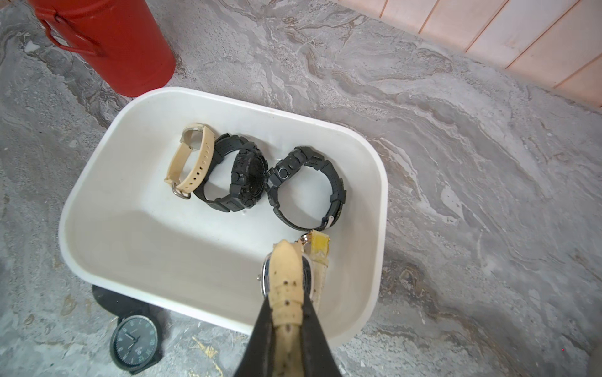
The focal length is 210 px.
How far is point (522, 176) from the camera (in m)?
0.255
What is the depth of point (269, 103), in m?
0.281
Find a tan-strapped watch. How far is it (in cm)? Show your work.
Location: (182, 187)
Edge pixels: (177, 196), (205, 124)
Size in pixels = sqrt((205 - 177)^2 + (196 - 124)^2) = 77 px
Actual size ≈ 7.6 cm
Distance from the camera = focal length * actual size / size in pixels = 210 * 7.6 / 77 = 20.7 cm
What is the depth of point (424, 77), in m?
0.301
